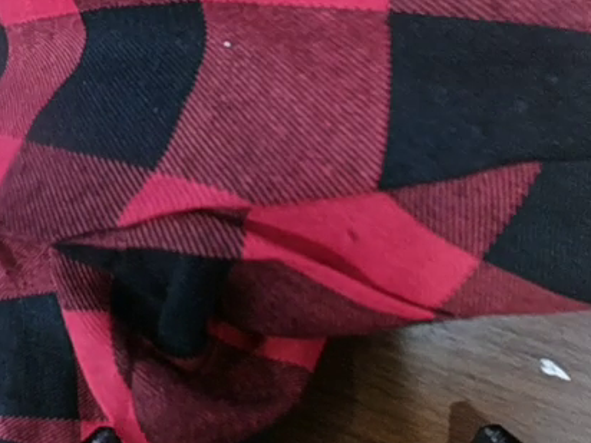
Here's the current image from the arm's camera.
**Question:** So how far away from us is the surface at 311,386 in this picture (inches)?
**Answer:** 4.7 inches

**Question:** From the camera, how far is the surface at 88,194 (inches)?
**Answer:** 4.0 inches

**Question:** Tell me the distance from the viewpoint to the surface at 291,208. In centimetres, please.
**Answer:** 9.2 centimetres

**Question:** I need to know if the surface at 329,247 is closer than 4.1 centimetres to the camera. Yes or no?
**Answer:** no

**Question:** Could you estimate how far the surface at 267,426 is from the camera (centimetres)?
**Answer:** 10.2 centimetres

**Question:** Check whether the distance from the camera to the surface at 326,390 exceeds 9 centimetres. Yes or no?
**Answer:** yes

